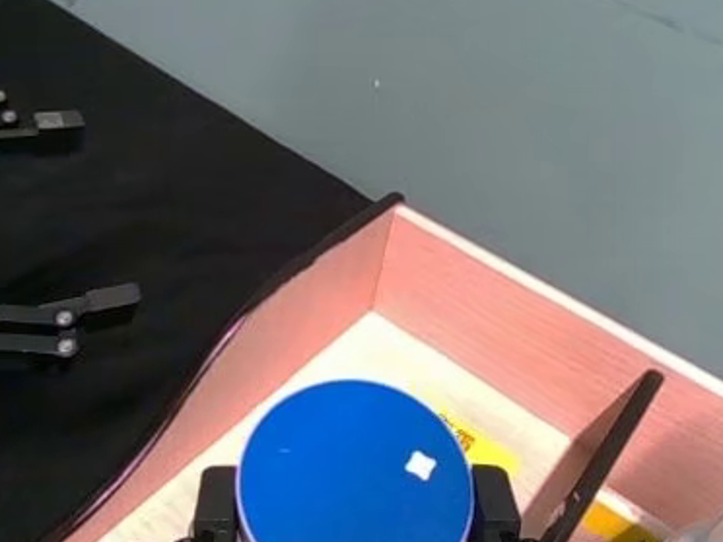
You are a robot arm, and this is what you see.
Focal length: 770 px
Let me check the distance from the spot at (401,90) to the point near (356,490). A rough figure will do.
35 centimetres

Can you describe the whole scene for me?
The camera looks down into a wooden box with pinkish sides, a pale bottom, a dark-edged divider and some yellow items inside. A round blue thing is between the dark gripper fingers in front of it. To the left is a black surface with jointed dark metal parts on it, and a plain grey-green surface fills the top right.

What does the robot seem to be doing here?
It seems to be holding an item over an open wooden box, either putting it in or taking it out.

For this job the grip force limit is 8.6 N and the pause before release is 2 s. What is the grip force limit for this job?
8.6 N

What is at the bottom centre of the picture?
It is a round, flat-topped blue object, possibly a lid, with a small bright spot on it.

